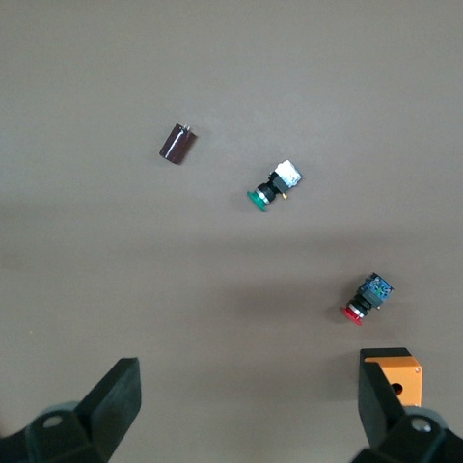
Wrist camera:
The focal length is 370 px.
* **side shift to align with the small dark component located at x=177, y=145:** Left 12.7cm.
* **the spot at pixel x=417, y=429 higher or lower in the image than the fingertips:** Lower.
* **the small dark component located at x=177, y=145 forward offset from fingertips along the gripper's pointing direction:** 38.0cm.
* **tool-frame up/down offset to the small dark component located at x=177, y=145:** Up 14.0cm.
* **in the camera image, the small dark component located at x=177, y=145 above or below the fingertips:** Above.
